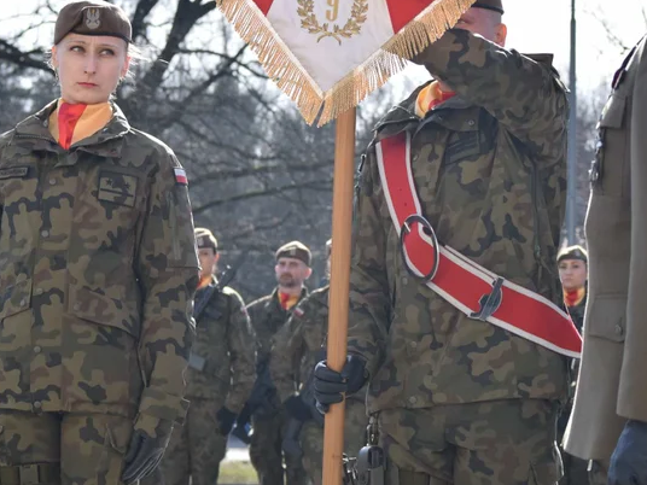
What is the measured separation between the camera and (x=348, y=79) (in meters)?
4.99

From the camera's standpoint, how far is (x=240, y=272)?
40454mm

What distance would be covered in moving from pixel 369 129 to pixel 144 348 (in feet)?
84.5

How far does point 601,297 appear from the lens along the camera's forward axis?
3577mm

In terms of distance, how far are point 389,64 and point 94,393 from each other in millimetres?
1431

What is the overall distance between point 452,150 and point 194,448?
6.68 metres

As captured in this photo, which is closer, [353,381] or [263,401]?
[353,381]

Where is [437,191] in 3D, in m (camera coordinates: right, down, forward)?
(0.37, -0.17, 4.92)

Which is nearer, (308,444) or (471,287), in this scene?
(471,287)

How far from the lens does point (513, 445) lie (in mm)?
4669

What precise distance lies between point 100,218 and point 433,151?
1133mm

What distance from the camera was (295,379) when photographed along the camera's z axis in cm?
1150

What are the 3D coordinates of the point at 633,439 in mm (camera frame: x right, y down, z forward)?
(669, 426, 3334)

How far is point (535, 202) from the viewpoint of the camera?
492 cm

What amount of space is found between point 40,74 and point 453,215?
53.6 feet

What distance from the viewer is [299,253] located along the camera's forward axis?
488 inches

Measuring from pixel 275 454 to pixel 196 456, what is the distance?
2.76ft

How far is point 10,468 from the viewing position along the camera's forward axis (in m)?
4.93

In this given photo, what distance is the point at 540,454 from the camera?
4.71 metres

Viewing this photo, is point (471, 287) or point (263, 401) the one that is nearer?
point (471, 287)

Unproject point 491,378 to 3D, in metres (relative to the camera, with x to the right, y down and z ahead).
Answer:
(0.51, 0.41, 4.69)
